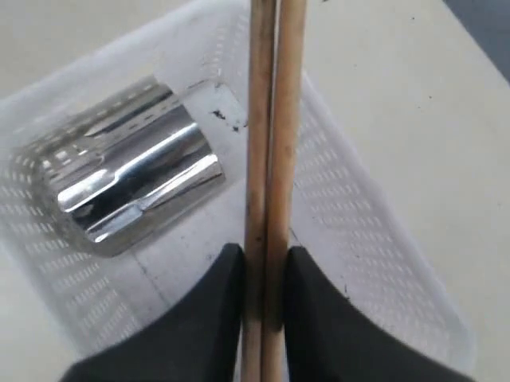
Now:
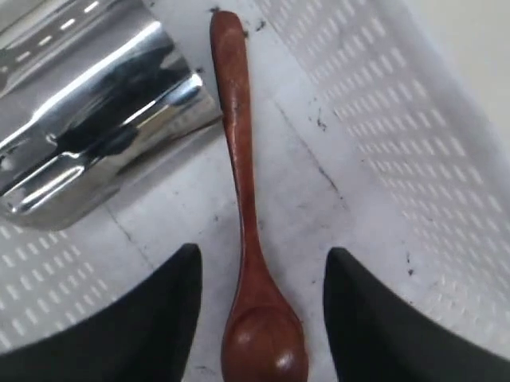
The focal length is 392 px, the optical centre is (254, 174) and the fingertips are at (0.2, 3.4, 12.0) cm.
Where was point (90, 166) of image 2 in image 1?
[147, 211]
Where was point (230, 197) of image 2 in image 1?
[220, 241]
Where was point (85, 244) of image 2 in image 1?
[113, 275]
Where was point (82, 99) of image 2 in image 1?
[147, 166]
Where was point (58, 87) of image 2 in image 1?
[133, 159]
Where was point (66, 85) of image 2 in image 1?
[138, 158]
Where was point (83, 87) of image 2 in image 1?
[148, 159]
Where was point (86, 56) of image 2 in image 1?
[150, 140]
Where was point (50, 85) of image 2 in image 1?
[128, 158]
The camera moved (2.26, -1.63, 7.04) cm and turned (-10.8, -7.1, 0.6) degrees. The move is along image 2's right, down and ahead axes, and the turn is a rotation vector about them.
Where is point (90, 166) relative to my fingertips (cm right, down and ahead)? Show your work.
Same point in image 1: (147, 211)
Lens distortion: small
Without the rotation = (147, 211) rotated by (10.8, 7.1, -0.6) degrees = (198, 138)
Disparity in x = 198 - 90 = 108 px
Pixels from centre = 198 - 254 = -56 px
Depth = (focal length * move right - pixels from centre * move ahead) / disparity = (392 * 2.26 - (-56) * 7.04) / 108 = (885.92 - (-394.24)) / 108 = 1280.16 / 108 = 11.9 cm
Right of the camera = (x - centre x) * depth / focal length = (90 - 254) * 11.9 / 392 = -5.0 cm
Down from the camera = (y - centre y) * depth / focal length = (166 - 174) * 11.9 / 392 = -0.2 cm
Offset = (right, down, depth) - fingertips = (-5.0, -0.2, 11.9) - (0.2, 3.4, 12.0) = (-5.2, -3.6, -0.1) cm
Between the fingers? no
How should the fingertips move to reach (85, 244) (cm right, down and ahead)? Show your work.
Same point in image 1: (113, 275)
Lens distortion: small
Without the rotation = (113, 275) rotated by (10.8, 7.1, -0.6) degrees = (170, 198)
Disparity in x = 170 - 85 = 85 px
Pixels from centre = 170 - 254 = -84 px
Depth = (focal length * move right - pixels from centre * move ahead) / disparity = (392 * 2.26 - (-84) * 7.04) / 85 = (885.92 - (-591.36)) / 85 = 1477.28 / 85 = 17.4 cm
Right of the camera = (x - centre x) * depth / focal length = (85 - 254) * 17.4 / 392 = -7.5 cm
Down from the camera = (y - centre y) * depth / focal length = (244 - 174) * 17.4 / 392 = 3.1 cm
Offset = (right, down, depth) - fingertips = (-7.5, 3.1, 17.4) - (0.2, 3.4, 12.0) = (-7.7, -0.3, 5.4) cm
Between the fingers? no
